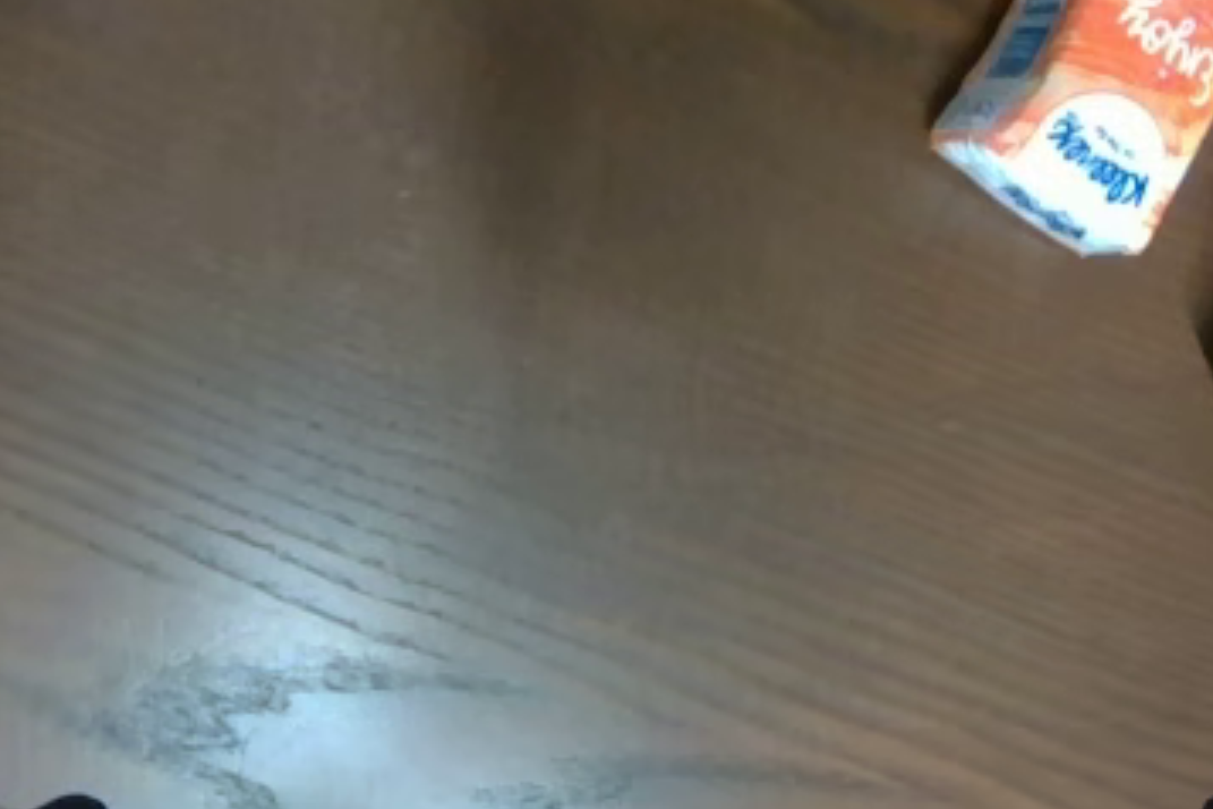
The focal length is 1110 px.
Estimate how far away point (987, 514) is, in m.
0.296
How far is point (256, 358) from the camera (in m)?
0.262
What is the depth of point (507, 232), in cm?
26.6
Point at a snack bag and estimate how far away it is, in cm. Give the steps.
Position in the image: (1075, 127)
Edge pixels: (1011, 7), (1212, 121)
Apparent span = √((1212 − 1011)² + (121 − 7)²) = 231 px
Physical span ≈ 5.4 cm
Distance = focal length × physical span / apparent span = 1110 × 5.4 / 231 = 25.9 cm
